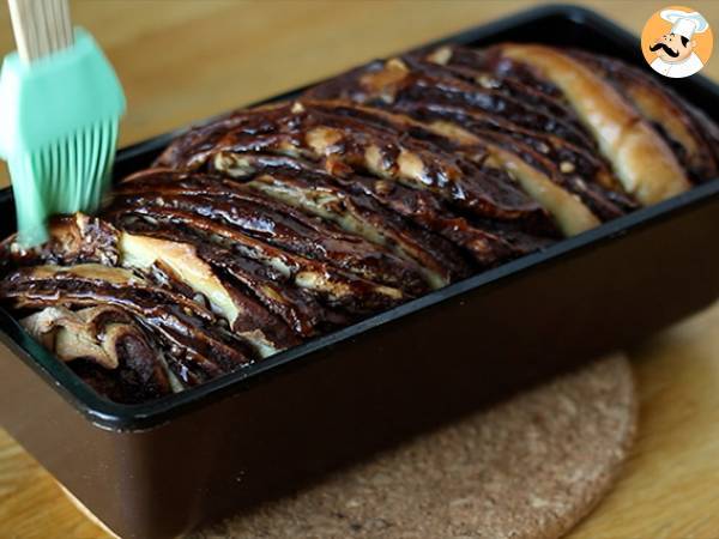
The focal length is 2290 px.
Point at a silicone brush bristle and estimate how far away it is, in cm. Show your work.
Pixel: (62, 179)
Edges: (18, 223), (118, 125)
Size in pixels = sqrt((118 - 18)^2 + (223 - 125)^2) = 140 px
Real size: about 4.8 cm
Distance from the camera = focal length * real size / size in pixels = 2290 * 4.8 / 140 = 78.5 cm
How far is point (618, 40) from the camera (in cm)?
92.5
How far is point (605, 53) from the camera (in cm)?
93.4
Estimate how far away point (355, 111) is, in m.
0.841
